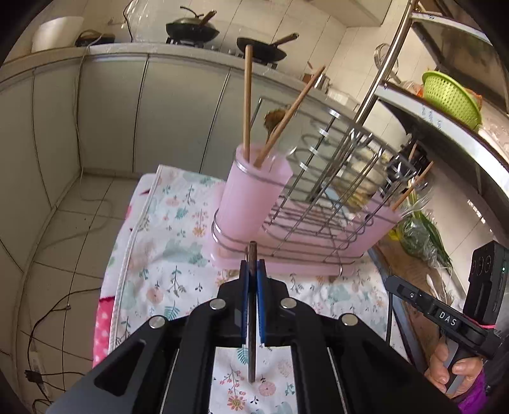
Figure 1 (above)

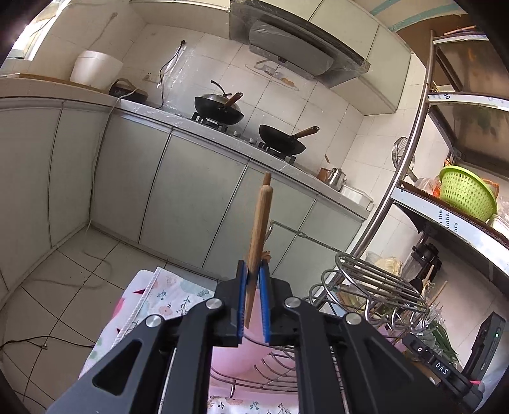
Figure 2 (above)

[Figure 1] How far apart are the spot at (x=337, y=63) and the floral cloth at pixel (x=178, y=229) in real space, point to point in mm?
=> roughly 1633 mm
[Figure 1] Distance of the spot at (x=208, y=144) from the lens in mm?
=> Somewhere near 959 mm.
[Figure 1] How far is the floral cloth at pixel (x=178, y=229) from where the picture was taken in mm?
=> It's about 286 mm away.
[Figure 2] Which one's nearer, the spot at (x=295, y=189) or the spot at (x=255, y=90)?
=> The spot at (x=295, y=189), I think.
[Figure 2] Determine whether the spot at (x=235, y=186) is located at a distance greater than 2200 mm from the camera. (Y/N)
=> N
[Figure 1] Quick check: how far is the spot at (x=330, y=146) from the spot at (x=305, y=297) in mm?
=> Looks like 1073 mm.
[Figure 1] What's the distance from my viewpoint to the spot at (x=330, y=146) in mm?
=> I'd say 1099 mm.
